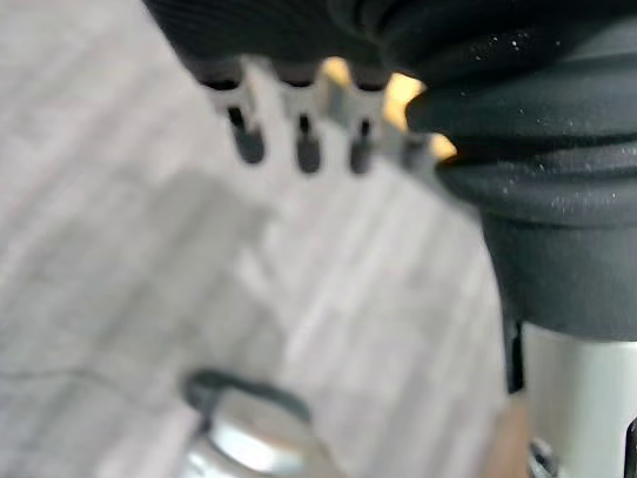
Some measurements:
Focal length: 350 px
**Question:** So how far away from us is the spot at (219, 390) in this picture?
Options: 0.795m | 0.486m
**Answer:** 0.486m

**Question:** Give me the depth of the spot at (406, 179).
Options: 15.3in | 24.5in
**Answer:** 24.5in

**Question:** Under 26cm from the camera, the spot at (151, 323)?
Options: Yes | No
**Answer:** No

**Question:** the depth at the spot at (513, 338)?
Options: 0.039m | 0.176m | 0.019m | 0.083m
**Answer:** 0.083m

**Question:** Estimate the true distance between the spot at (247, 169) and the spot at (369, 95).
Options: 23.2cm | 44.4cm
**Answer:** 44.4cm

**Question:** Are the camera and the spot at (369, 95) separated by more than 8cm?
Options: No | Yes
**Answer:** Yes

